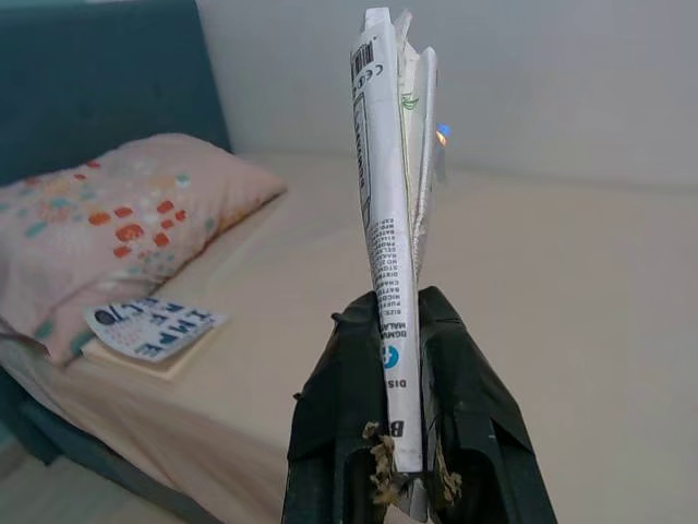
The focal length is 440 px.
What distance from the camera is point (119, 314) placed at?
0.719 meters

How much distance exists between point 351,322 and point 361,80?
0.225 feet

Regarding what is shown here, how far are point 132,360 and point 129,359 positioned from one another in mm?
11

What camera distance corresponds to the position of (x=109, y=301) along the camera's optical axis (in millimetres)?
731

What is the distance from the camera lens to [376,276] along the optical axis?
0.096 metres

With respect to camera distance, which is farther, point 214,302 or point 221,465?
point 214,302

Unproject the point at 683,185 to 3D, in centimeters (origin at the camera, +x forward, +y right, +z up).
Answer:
(93.9, 70.9, 15.4)

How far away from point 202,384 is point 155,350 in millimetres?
93

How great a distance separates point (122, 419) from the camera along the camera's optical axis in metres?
0.664

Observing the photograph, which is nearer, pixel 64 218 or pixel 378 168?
pixel 378 168

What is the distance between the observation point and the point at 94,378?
26.42 inches

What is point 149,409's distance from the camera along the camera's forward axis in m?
0.618

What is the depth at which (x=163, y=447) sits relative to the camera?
64.4 cm

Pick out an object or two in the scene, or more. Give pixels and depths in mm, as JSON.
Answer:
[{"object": "folded wrapper", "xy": [389, 187], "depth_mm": 106}, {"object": "booklet", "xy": [151, 325], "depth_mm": 702}]

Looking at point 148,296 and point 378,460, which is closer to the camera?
point 378,460

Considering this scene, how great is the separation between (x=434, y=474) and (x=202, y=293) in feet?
2.527

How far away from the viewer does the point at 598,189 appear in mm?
985

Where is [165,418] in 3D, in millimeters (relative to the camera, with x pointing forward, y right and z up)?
(606, -253, -221)
